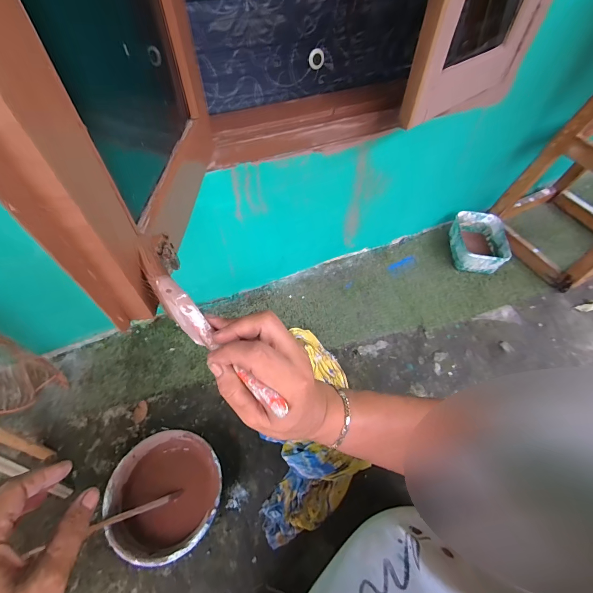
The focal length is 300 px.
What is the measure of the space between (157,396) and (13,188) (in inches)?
25.72

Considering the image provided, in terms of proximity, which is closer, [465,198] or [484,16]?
[484,16]

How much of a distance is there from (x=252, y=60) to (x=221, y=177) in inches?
11.91

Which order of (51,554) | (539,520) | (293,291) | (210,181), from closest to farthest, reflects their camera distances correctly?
(51,554), (210,181), (293,291), (539,520)

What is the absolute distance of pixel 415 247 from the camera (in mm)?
1057

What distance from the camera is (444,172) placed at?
101.4 centimetres

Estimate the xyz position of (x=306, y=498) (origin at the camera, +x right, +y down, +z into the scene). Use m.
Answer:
(0.020, 0.399, 0.602)

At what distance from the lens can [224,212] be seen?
0.677m

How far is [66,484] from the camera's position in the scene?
622mm

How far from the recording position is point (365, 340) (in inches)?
33.31

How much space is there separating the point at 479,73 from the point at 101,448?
1.255m

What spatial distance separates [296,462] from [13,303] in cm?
69.8

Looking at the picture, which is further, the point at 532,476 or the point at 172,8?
the point at 532,476

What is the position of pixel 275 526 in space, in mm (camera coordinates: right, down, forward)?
(-40, 434, 576)

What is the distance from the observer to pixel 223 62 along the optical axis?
66.5cm

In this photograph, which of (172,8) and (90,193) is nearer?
(90,193)

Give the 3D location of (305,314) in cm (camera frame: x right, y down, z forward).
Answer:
(2.6, 5.2, 85.7)

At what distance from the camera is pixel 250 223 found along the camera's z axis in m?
0.724

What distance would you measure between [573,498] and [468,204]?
1.005m

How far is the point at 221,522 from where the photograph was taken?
0.596m

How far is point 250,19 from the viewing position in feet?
2.087

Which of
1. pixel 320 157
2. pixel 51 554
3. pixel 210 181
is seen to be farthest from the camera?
pixel 320 157

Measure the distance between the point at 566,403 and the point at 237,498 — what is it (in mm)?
918
